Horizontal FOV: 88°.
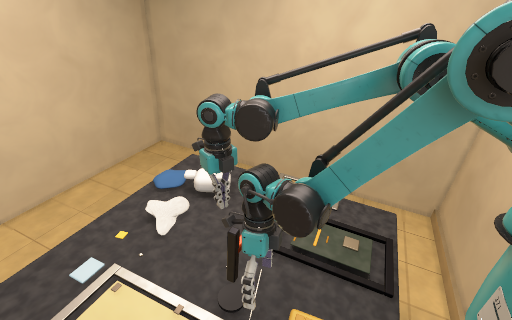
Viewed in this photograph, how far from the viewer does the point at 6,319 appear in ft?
2.49

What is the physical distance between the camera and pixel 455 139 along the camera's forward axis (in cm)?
209.7

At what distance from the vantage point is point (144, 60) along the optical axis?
9.525ft

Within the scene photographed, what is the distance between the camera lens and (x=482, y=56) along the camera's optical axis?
226 mm

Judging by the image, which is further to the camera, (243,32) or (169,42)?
(169,42)

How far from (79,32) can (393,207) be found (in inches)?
125.77

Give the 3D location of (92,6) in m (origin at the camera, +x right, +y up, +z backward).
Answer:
(-1.391, 1.306, -2.259)

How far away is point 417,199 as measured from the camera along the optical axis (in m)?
2.43

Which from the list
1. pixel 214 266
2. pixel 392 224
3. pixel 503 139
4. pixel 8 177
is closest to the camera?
pixel 503 139

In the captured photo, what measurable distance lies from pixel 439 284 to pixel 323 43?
198.5 centimetres

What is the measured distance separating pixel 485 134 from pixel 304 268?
1.82m

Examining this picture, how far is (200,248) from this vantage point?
1025 millimetres

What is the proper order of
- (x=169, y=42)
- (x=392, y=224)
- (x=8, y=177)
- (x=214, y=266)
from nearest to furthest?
1. (x=214, y=266)
2. (x=392, y=224)
3. (x=8, y=177)
4. (x=169, y=42)

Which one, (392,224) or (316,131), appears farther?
(316,131)

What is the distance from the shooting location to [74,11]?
84.32 inches

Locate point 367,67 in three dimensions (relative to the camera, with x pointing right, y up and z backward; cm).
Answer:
(89.6, 74.3, -213.5)

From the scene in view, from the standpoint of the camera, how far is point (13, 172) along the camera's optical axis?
6.685ft

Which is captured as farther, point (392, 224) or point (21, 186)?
point (21, 186)

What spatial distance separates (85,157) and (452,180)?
331.5 centimetres

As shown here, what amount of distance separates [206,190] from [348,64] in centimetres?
162.7

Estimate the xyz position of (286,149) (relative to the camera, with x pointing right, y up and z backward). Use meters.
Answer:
(0.318, 0.109, -2.765)

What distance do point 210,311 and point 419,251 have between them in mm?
1917

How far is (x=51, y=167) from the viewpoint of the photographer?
2288mm
